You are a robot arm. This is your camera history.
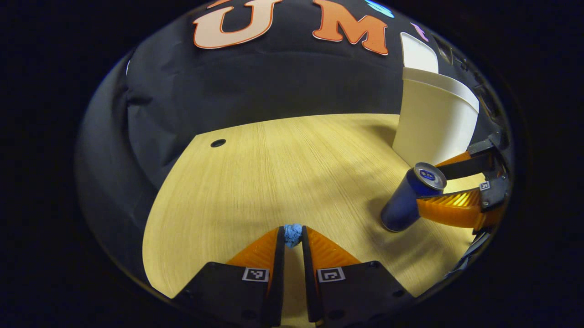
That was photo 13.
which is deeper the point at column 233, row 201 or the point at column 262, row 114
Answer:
the point at column 262, row 114
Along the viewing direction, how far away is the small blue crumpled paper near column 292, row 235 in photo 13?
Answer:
4.7 in
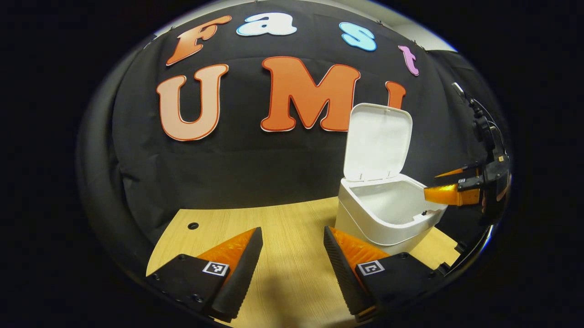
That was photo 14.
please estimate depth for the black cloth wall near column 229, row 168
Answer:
20.2 in
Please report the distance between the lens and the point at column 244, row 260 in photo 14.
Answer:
3.2 in
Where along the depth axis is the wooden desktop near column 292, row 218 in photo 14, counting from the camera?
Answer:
22.4 in
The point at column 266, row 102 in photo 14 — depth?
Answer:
16.7 in
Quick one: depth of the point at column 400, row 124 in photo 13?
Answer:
11.6 in
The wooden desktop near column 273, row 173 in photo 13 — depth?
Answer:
11.9 in
